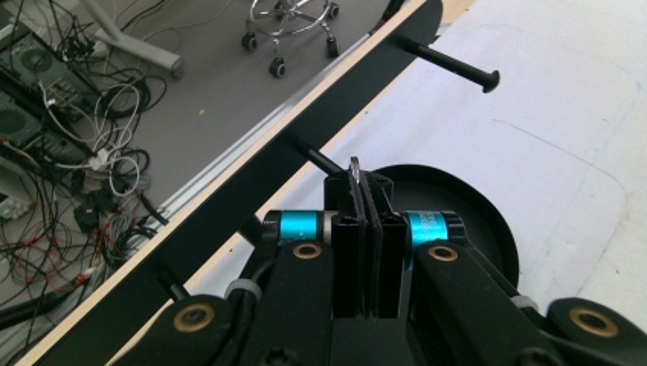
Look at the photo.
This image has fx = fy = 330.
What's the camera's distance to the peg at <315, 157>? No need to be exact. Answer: As far as I can tell, the peg at <315, 157> is 13cm from the camera.
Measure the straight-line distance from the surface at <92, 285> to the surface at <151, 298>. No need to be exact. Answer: The distance from the surface at <92, 285> to the surface at <151, 298> is 123cm.
